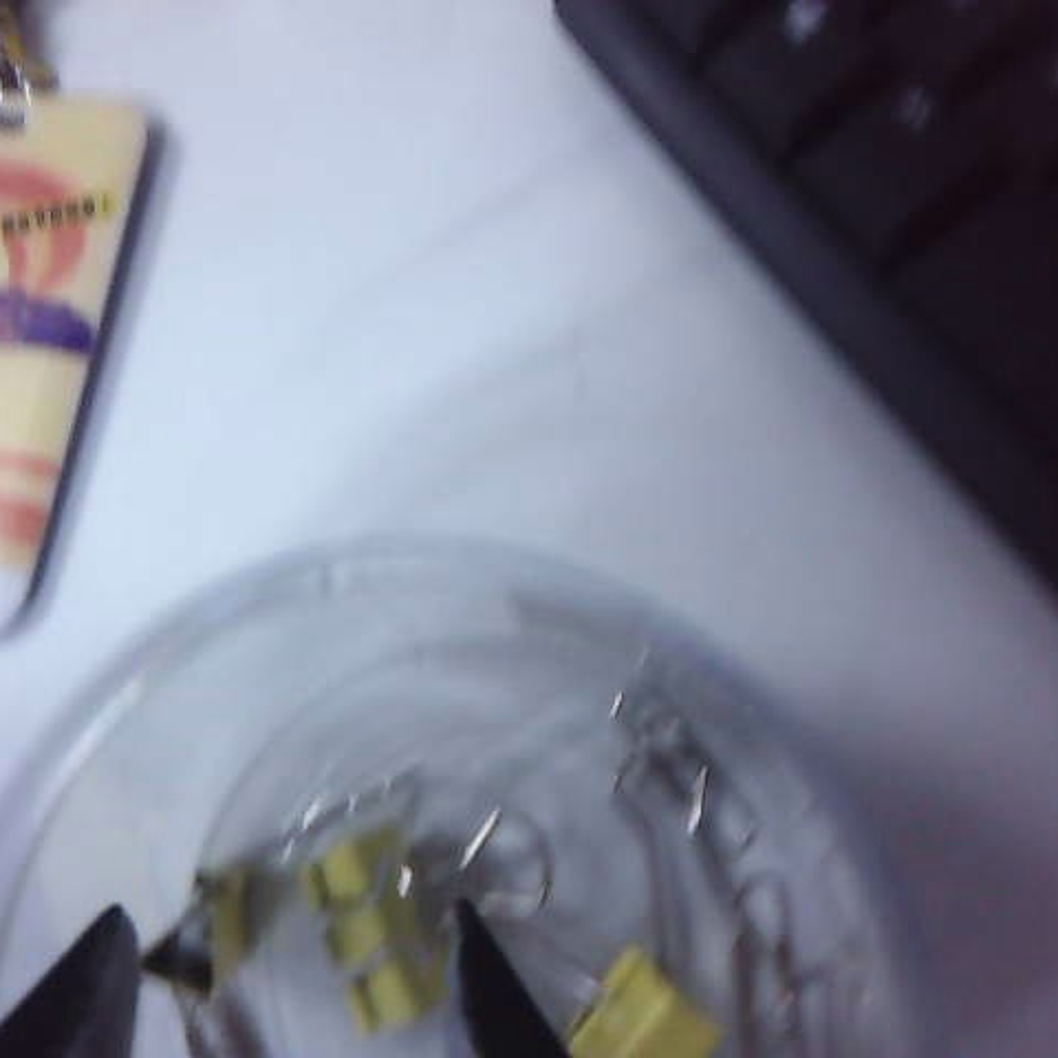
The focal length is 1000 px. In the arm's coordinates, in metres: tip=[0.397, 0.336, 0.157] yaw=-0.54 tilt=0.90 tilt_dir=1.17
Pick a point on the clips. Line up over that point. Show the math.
Clips: pixel (375, 937)
Spot straight below the gripper: (403, 904)
Error right in the picture ≈ -0.003 m
Error up in the picture ≈ -0.004 m
Picture right, in the arm's axes = (cos(yaw), sin(yaw)) = (cos(-0.54), sin(-0.54)) = (0.858, -0.514)
Picture up, in the arm's axes = (-sin(yaw), cos(yaw)) = (0.514, 0.858)
Move = error right × picture right + error up × picture up = -0.003 × (0.858, -0.514) + (-0.004) × (0.514, 0.858) = (-0.005, -0.002) m
New position = tip + move = (0.397, 0.336) + (-0.005, -0.002) = (0.392, 0.334) m
Distance to move = √((-0.005)² + (-0.002)²) = 0.005 m
Lined up before moving (within 0.02 m)? 0.005 < 0.02, so yes
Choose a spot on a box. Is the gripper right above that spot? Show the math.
Box: pixel (117, 706)
Spot straight below the gripper: (403, 904)
Error right in the picture ≈ -0.053 m
Error up in the picture ≈ 0.032 m
Picture right, in the arm's axes = (cos(yaw), sin(yaw)) = (cos(-0.54), sin(-0.54)) = (0.858, -0.514)
Picture up, in the arm's axes = (-sin(yaw), cos(yaw)) = (0.514, 0.858)
Move = error right × picture right + error up × picture up = -0.053 × (0.858, -0.514) + 0.032 × (0.514, 0.858) = (-0.029, 0.055) m
New position = tip + move = (0.397, 0.336) + (-0.029, 0.055) = (0.368, 0.391) m
Distance to move = √((-0.029)² + 0.055²) = 0.062 m
Lined up (within 0.02 m)? 0.062 ≥ 0.02, so no
